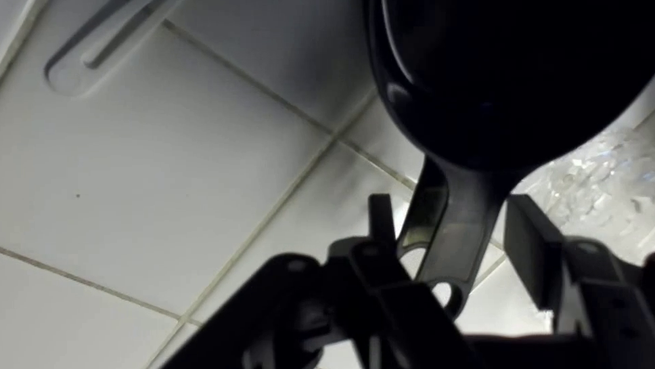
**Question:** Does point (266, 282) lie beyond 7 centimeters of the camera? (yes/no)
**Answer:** Yes

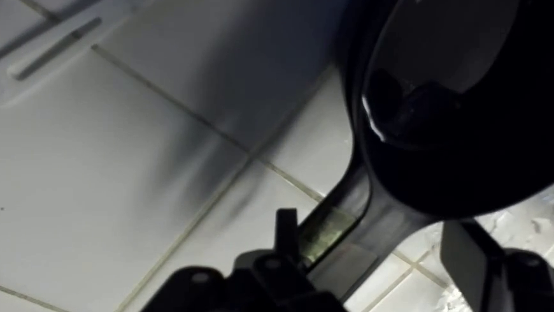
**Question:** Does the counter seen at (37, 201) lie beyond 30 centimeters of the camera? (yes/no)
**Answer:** No

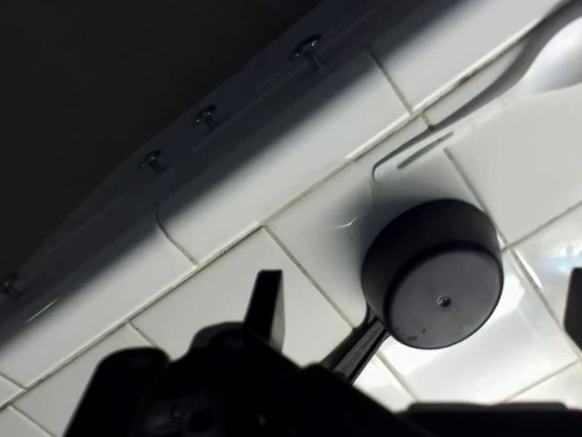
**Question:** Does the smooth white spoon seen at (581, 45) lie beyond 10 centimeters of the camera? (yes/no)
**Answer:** Yes

